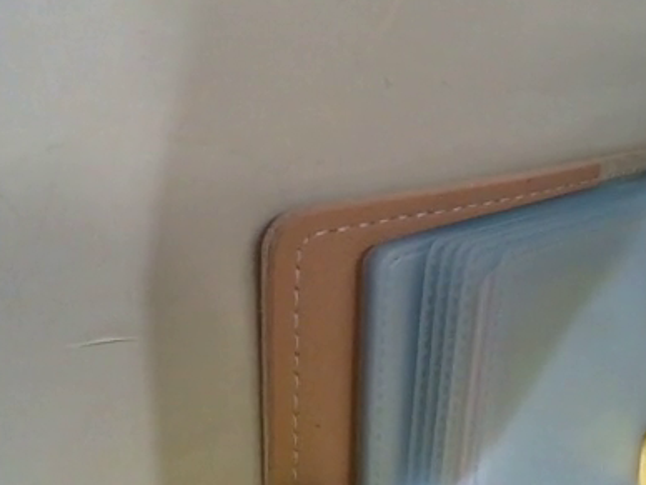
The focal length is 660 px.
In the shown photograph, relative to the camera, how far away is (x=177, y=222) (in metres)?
0.07

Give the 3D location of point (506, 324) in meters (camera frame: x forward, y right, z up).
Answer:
(0.087, 0.024, -0.011)

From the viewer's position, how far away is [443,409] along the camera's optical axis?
8.7 centimetres

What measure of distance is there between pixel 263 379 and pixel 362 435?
0.054ft

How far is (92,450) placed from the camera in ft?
0.23

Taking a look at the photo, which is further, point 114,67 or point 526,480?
point 526,480

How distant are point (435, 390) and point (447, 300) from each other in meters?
0.01

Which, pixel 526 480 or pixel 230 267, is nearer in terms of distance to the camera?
pixel 230 267

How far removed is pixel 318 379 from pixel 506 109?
1.82 inches

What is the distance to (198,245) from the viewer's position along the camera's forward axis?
72mm

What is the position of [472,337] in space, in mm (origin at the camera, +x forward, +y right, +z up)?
(84, 19, -12)

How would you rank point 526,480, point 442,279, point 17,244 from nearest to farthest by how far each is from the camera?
1. point 17,244
2. point 442,279
3. point 526,480

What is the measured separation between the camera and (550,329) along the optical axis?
9.3cm

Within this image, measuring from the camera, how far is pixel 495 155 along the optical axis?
0.10m

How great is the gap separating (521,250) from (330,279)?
0.082 feet

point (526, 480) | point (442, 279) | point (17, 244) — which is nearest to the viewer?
point (17, 244)

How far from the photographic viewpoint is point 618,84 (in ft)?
0.35

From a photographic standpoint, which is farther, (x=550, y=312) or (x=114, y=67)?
(x=550, y=312)

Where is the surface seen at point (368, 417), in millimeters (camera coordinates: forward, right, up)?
(85, 6, -23)

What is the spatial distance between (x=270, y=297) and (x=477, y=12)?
0.04 metres

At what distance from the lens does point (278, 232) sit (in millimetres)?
75

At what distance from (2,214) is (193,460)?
0.127 ft

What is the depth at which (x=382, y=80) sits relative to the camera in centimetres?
8.0
